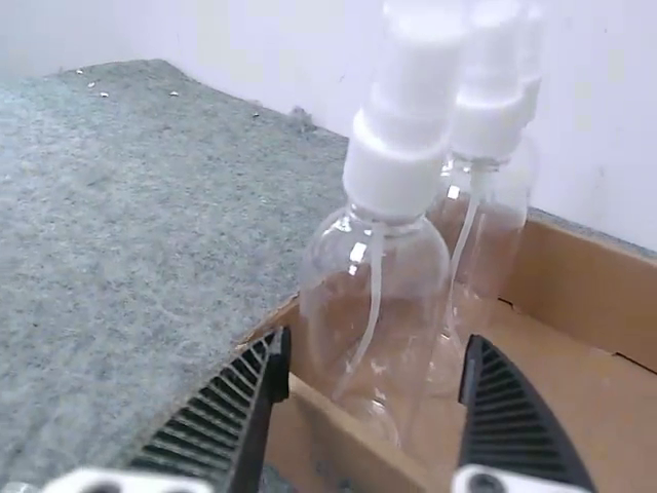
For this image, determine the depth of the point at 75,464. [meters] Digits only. 0.16
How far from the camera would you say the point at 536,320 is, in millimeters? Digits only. 240
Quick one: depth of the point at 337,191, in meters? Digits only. 0.34
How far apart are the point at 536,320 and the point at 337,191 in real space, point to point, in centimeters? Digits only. 16
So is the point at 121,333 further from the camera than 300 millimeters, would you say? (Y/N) N.
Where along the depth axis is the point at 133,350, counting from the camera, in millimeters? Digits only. 204
